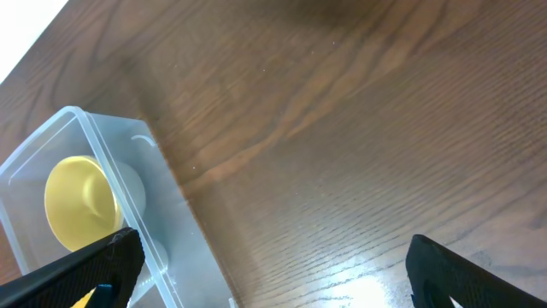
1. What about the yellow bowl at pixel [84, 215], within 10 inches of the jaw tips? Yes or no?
no
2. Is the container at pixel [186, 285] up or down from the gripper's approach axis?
down
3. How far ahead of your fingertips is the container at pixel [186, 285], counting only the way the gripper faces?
18.4 centimetres
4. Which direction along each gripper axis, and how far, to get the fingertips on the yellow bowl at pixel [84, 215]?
left 24.1 centimetres, down 14.8 centimetres, forward 21.4 centimetres
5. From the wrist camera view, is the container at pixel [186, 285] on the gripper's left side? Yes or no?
yes
